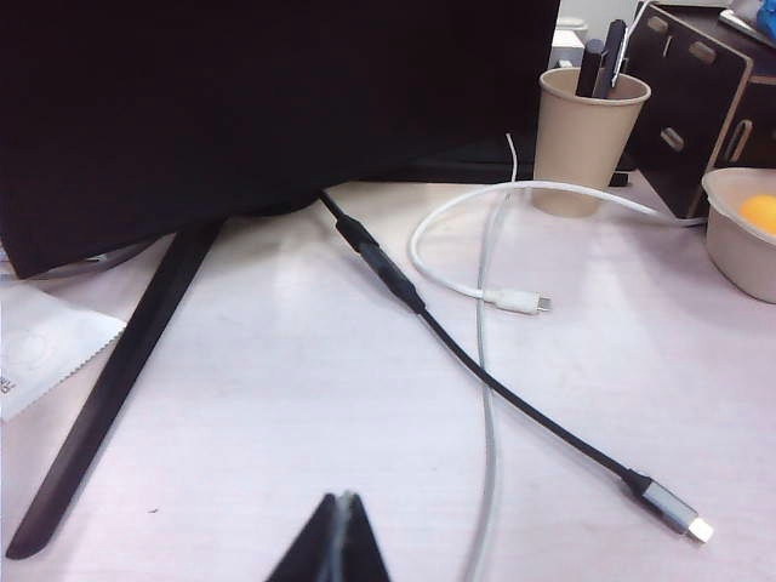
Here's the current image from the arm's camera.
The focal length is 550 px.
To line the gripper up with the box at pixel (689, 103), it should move 22.4 centimeters to the right and 0.2 centimeters up.
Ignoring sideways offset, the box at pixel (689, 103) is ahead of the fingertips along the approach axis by 36.9 centimeters.
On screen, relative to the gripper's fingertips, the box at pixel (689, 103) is higher.
